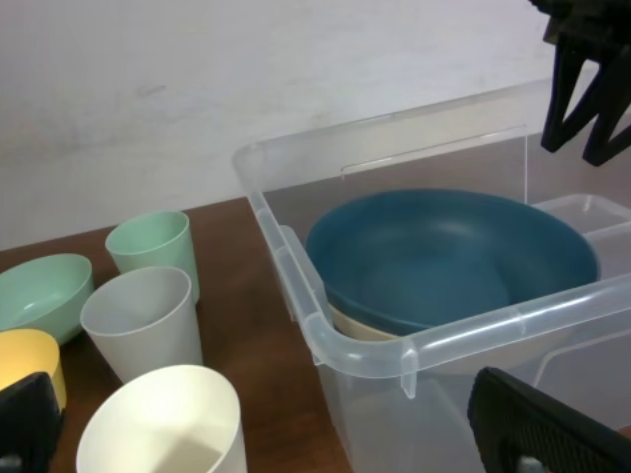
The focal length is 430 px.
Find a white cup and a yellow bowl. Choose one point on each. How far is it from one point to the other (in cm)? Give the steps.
White cup: at (139, 312), depth: about 33.2 cm
Yellow bowl: at (3, 357), depth: about 34.0 cm
Difference in the image plane: about 11.7 cm
Depth difference = 34.0 - 33.2 = 0.8 cm
Total distance = sqrt(difference in the image plane^2 + depth difference^2) = sqrt(11.7^2 + 0.8^2) = 11.7 cm
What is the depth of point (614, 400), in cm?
22.4
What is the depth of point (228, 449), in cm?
19.3
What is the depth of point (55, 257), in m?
0.45
